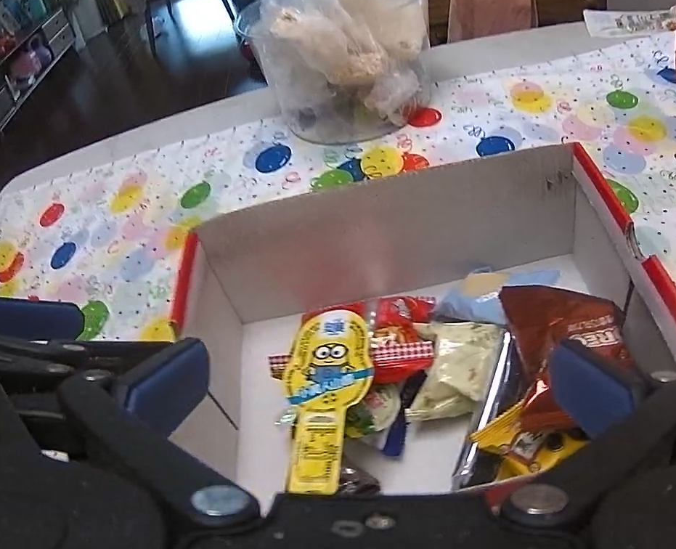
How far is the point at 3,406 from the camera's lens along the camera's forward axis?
75mm

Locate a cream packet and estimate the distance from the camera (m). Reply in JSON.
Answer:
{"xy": [454, 362], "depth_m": 0.322}

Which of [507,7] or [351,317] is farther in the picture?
[507,7]

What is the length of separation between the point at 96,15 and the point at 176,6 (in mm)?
867

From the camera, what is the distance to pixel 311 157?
1.949ft

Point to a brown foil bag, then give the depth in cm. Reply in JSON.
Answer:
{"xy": [569, 320], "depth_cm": 26.5}

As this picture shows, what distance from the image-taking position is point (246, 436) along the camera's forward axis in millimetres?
372

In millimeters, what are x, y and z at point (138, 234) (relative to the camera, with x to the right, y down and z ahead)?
(-225, -41, 580)

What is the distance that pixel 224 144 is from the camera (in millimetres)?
667

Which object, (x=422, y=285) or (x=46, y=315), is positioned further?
(x=422, y=285)

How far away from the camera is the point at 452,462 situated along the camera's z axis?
0.320m

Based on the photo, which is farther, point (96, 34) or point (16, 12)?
point (96, 34)

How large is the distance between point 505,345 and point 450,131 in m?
0.323

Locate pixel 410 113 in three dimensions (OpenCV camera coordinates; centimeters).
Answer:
(8.2, -18.5, 60.0)

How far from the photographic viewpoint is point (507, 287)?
1.037 ft

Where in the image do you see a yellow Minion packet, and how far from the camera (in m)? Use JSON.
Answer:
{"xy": [323, 377], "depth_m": 0.310}

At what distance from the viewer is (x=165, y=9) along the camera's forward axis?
390.5 cm

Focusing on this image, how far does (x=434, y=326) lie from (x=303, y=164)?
0.999 feet

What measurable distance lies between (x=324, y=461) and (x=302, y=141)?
0.432 m

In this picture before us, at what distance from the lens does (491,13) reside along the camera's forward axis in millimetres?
842
